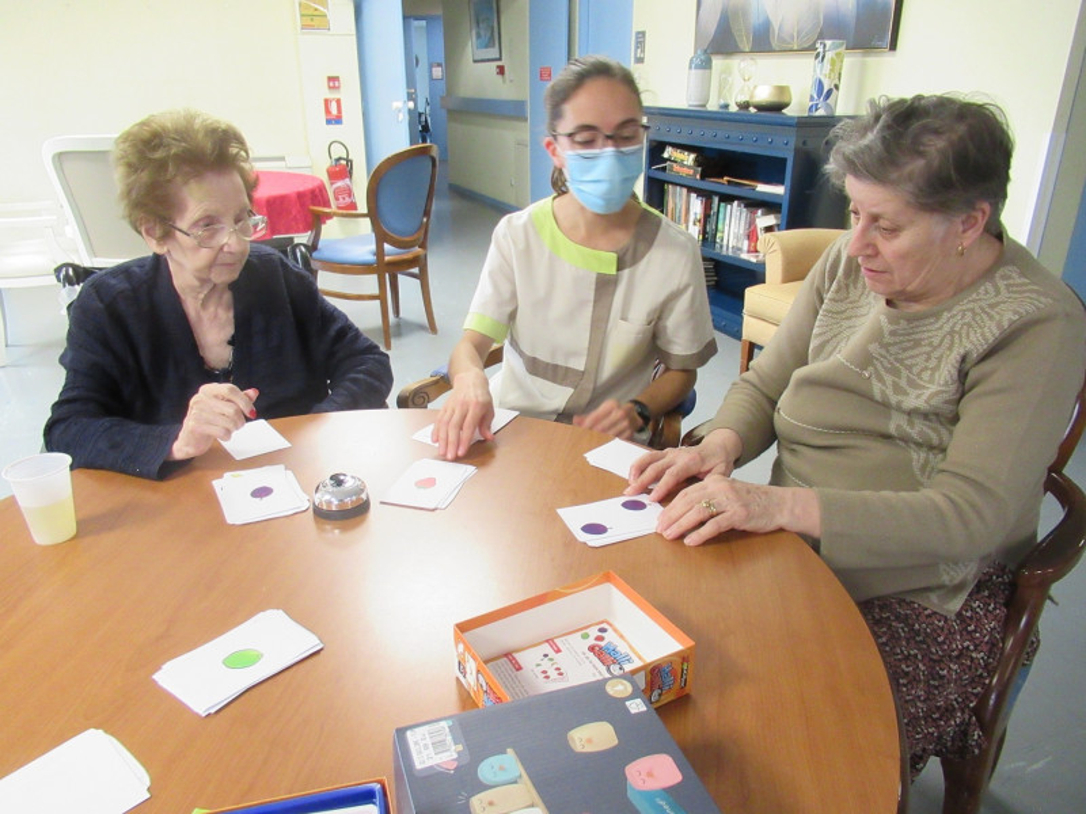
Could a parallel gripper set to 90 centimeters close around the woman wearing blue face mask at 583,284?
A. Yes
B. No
A
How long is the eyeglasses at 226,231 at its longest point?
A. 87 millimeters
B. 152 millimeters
B
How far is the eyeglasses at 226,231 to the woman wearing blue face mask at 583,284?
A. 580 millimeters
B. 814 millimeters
A
